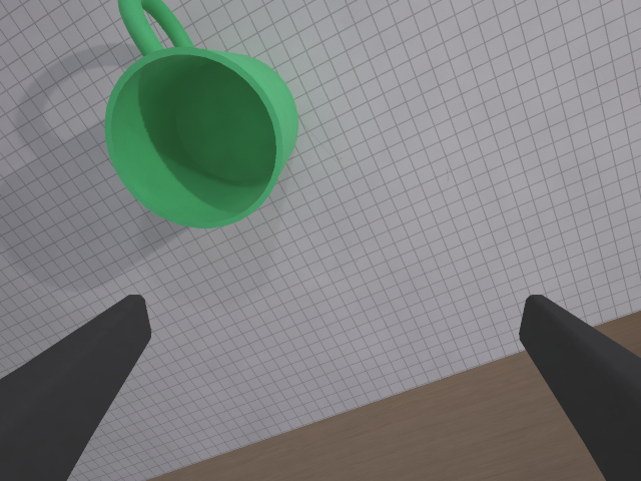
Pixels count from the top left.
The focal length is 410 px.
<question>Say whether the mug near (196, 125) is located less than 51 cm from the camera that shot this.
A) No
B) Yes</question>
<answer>B) Yes</answer>
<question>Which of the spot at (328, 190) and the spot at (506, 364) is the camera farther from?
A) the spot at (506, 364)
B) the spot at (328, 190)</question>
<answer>A) the spot at (506, 364)</answer>
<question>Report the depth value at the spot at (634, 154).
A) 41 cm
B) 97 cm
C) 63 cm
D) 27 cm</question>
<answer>D) 27 cm</answer>
